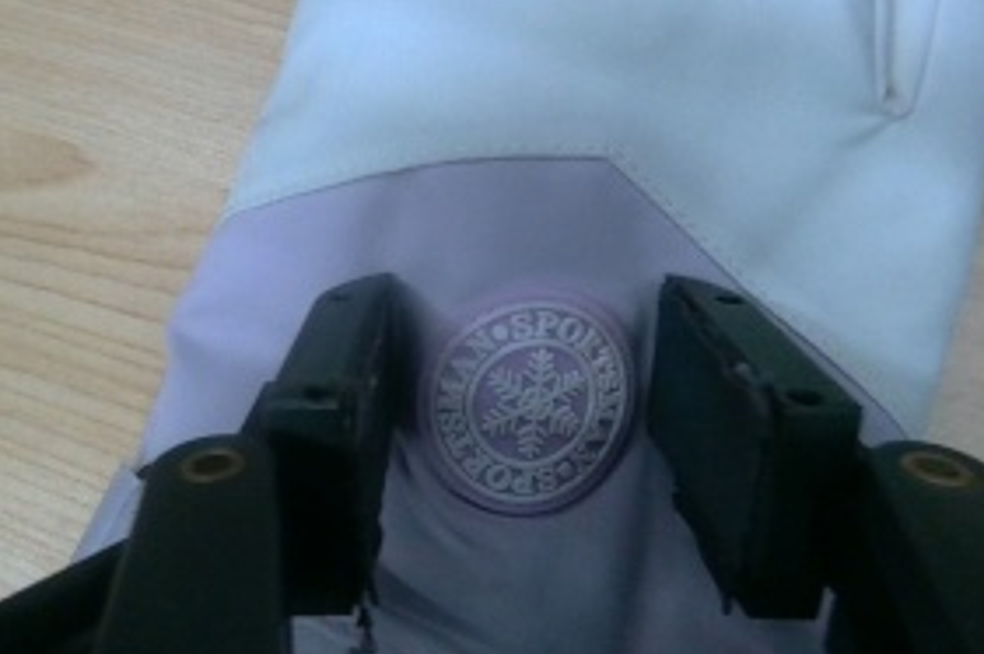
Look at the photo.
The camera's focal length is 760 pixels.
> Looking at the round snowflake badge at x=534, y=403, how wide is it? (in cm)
2.5
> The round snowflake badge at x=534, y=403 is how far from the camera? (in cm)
9.6
